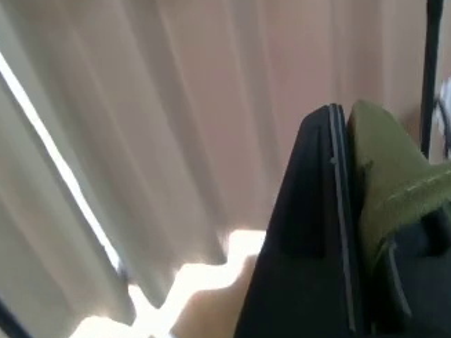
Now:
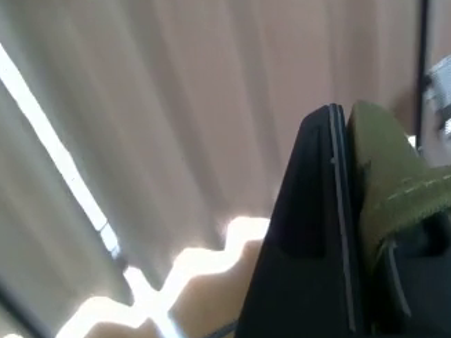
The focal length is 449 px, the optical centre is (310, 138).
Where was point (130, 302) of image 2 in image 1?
[131, 320]
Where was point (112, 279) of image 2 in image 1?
[113, 296]
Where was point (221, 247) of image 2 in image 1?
[222, 261]
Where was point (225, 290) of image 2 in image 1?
[226, 306]
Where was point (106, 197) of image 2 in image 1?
[110, 215]
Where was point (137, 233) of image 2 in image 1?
[139, 249]
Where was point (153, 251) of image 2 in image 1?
[155, 267]
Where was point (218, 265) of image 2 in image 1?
[219, 280]
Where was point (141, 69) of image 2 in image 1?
[149, 88]
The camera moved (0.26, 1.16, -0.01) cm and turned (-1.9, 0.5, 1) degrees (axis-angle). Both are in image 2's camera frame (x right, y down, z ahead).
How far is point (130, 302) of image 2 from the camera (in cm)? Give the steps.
Match in image 1: (131, 320)
Lens distortion: small
Corrected for the turn = (131, 320) rotated by (1.9, -0.5, -1) degrees = (132, 307)
Parallax in y = 307 - 302 = 5 px, too small to triangulate
Depth: about 109.8 cm
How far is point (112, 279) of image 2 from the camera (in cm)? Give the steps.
Match in image 1: (113, 296)
Lens distortion: small
Corrected for the turn = (113, 296) rotated by (1.9, -0.5, -1) degrees = (113, 283)
Parallax in y = 283 - 279 = 4 px, too small to triangulate
Depth: about 103.7 cm
